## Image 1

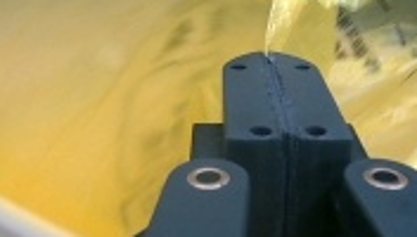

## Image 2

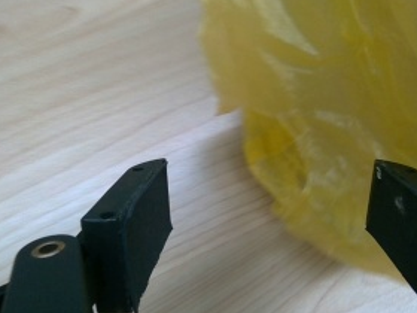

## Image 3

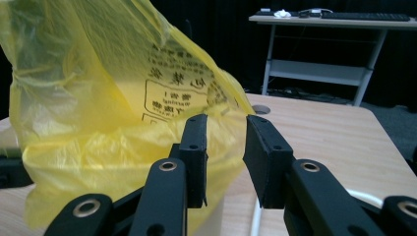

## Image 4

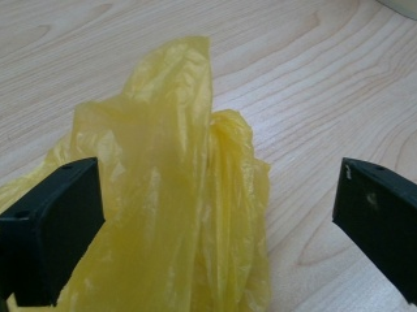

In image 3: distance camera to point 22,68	15 centimetres
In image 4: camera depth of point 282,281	12 centimetres
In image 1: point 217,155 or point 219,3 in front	point 217,155
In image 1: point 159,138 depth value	17 centimetres
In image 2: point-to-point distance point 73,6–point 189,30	7 centimetres
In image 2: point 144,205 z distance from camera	8 centimetres
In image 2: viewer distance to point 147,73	19 centimetres
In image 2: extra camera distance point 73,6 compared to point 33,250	15 centimetres
